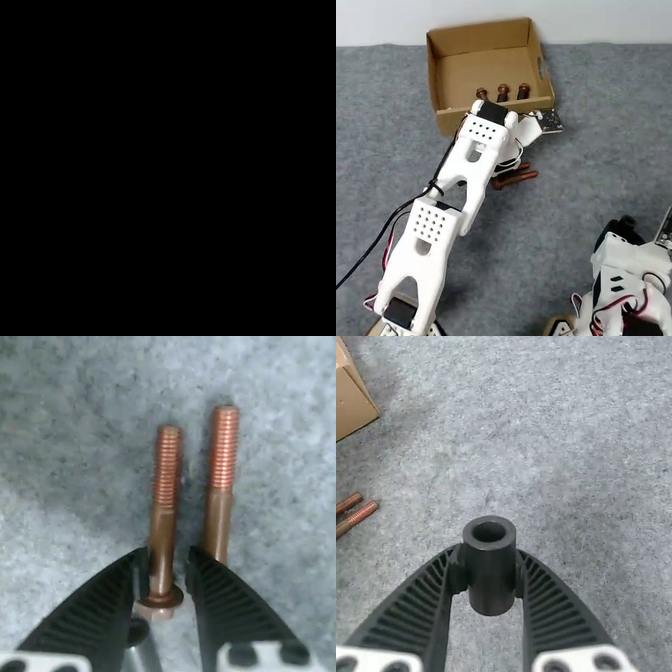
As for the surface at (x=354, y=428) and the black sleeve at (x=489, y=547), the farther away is the surface at (x=354, y=428).
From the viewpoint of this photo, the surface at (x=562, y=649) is 3 in away.
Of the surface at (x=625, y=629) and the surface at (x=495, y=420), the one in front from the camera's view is the surface at (x=625, y=629).
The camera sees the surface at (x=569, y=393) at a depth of 12 in.
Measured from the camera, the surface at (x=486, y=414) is 12 in away.
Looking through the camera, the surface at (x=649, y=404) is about 11 in away.
